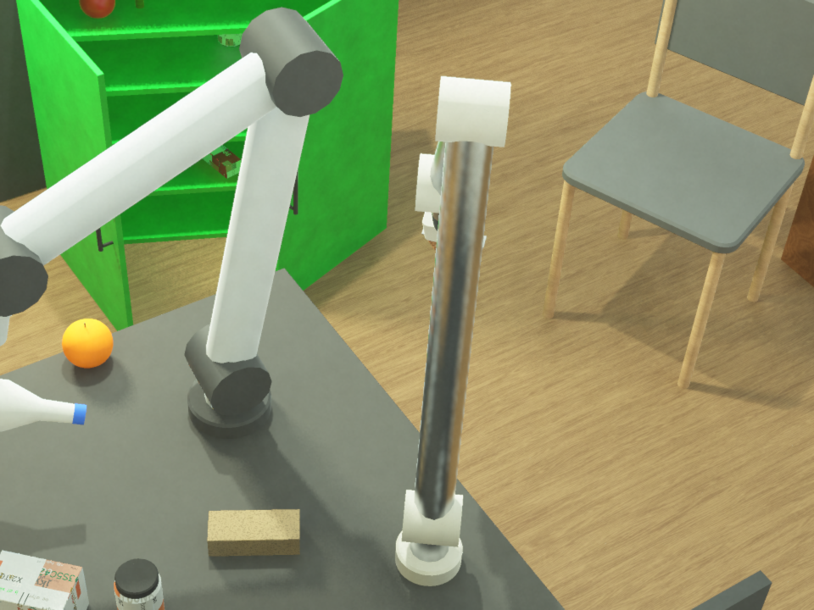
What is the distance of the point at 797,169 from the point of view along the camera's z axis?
3271mm

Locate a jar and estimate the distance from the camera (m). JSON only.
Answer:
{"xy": [138, 586], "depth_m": 1.962}

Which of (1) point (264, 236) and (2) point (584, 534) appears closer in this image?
(1) point (264, 236)

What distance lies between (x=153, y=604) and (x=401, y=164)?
7.047ft

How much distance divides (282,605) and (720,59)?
180.9cm

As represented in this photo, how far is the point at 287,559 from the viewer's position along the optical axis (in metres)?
2.14

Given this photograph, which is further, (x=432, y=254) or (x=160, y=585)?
(x=432, y=254)

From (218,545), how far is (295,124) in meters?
0.64

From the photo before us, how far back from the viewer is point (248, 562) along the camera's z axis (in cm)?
213.3

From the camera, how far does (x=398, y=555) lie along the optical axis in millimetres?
2116

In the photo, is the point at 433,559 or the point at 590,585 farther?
the point at 590,585

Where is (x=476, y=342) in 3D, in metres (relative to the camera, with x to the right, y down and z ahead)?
(0.168, 0.092, 3.463)

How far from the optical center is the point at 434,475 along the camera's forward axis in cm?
199.5

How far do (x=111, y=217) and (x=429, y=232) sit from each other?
450mm

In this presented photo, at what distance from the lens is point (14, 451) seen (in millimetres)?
2263

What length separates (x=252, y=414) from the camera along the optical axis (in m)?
2.30

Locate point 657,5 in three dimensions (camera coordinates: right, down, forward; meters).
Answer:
(0.810, -0.969, 4.604)

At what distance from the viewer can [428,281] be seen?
142.14 inches
